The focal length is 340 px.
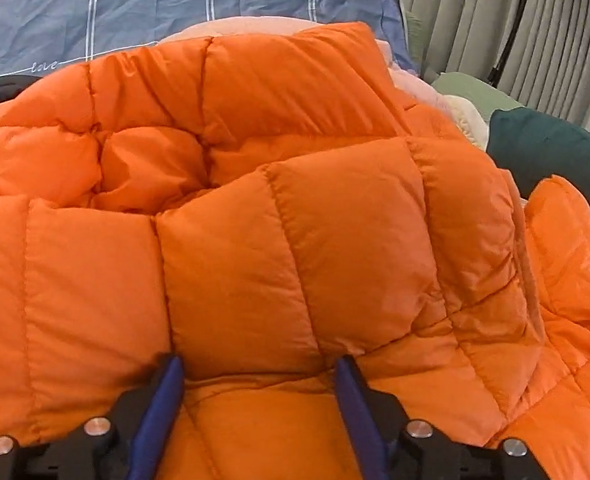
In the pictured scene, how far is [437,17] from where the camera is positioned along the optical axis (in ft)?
3.91

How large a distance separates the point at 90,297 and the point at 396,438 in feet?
0.31

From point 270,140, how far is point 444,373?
0.11 m

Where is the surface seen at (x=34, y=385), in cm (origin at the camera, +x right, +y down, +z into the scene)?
(-7.3, 4.0, 6.9)

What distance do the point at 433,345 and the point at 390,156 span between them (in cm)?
6.6

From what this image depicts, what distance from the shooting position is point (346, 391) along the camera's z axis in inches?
3.62

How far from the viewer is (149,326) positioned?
3.91 inches

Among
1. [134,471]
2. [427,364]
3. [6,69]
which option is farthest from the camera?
[6,69]

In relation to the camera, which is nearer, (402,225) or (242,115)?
(402,225)

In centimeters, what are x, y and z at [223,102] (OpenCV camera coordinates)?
(-2.8, -5.7, 13.2)

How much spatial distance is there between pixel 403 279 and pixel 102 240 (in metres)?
0.10

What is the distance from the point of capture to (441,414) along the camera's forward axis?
3.65 inches

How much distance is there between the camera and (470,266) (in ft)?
0.37

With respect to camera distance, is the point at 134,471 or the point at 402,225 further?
the point at 402,225

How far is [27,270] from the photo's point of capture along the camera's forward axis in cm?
8.0

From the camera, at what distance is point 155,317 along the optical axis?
102mm

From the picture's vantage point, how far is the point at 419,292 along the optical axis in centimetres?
10.9

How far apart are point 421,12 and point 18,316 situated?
173.5 centimetres

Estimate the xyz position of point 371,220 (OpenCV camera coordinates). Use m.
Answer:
(0.023, -0.006, 0.104)

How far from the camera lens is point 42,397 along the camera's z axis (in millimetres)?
69

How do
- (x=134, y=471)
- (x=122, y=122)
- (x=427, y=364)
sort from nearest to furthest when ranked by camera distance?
(x=134, y=471)
(x=427, y=364)
(x=122, y=122)

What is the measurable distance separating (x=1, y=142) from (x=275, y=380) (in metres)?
0.14

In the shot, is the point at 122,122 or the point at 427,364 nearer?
the point at 427,364
